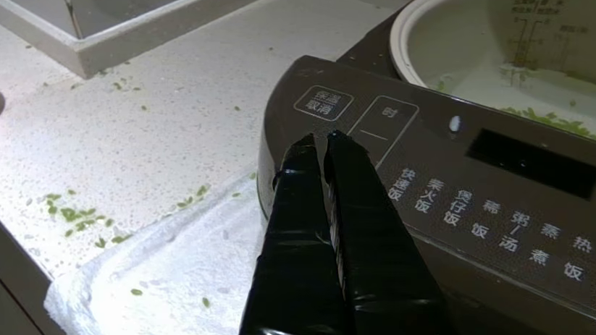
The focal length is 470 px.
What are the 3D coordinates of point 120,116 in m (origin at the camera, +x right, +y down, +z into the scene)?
(-0.200, -0.058, 0.515)

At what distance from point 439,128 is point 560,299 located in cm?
7.5

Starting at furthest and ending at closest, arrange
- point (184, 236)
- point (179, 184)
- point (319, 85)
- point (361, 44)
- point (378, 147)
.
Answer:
point (179, 184), point (184, 236), point (361, 44), point (319, 85), point (378, 147)

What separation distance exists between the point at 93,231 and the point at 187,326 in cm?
13.5

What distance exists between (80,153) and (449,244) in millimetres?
425

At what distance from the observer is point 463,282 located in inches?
5.55

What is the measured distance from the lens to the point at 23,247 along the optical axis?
0.39 metres

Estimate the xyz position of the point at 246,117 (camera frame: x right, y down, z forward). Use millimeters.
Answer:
(-58, -55, 511)

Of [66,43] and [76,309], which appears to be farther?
[66,43]

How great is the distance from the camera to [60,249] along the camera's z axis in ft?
1.25

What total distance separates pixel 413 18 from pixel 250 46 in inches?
13.95

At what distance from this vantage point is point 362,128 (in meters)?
0.19

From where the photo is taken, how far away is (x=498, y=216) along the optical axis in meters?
0.15

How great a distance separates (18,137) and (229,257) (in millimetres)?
295

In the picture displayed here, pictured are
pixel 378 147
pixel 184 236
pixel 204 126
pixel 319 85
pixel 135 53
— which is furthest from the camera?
pixel 135 53

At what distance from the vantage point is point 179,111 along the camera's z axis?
521 millimetres

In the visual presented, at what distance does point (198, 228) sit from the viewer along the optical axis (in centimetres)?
38.9

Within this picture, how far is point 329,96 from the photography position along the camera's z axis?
20.2cm

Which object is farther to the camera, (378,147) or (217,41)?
(217,41)

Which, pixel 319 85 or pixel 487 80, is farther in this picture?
pixel 487 80

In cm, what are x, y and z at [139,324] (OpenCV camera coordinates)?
(-11.3, 11.2, 32.5)

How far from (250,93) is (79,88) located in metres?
0.21

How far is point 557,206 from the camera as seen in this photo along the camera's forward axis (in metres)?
0.15
